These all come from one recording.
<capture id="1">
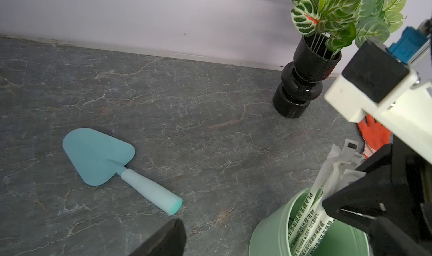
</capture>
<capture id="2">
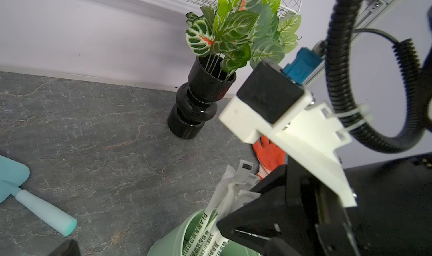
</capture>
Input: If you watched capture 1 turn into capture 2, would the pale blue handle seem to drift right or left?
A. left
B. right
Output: A
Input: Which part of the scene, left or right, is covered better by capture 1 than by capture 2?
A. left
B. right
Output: A
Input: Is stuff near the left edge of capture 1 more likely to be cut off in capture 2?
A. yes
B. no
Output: A
